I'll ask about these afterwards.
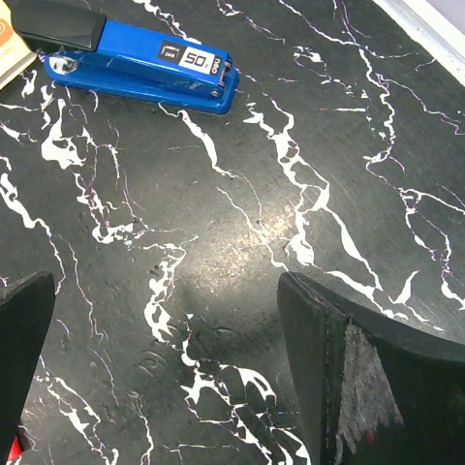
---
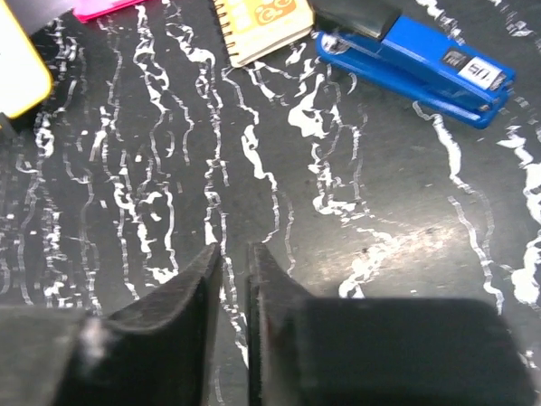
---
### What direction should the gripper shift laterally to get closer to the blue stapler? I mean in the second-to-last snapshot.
left

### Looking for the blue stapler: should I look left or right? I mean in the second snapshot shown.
right

